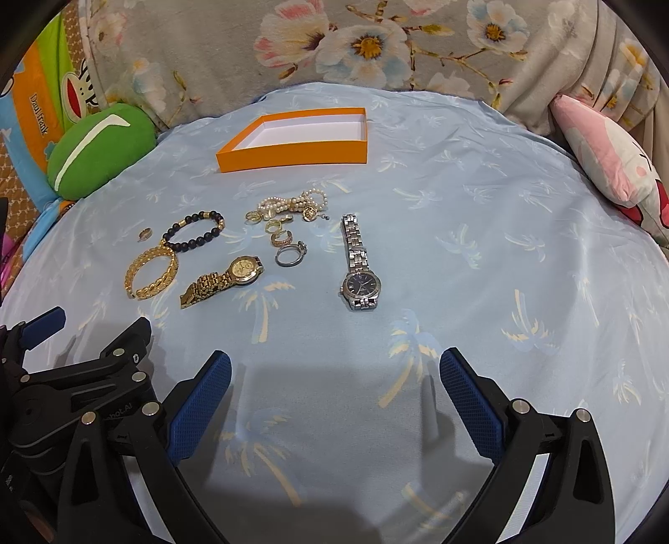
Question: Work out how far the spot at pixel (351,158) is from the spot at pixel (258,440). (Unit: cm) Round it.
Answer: ~31 cm

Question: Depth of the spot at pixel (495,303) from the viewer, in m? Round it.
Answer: ~0.15 m

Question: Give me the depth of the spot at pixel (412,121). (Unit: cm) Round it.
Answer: ~41 cm

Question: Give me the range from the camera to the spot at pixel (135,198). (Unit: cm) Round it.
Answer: ~31 cm

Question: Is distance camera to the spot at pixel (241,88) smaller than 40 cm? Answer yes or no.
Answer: no

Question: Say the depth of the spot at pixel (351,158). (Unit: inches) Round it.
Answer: ~12 in

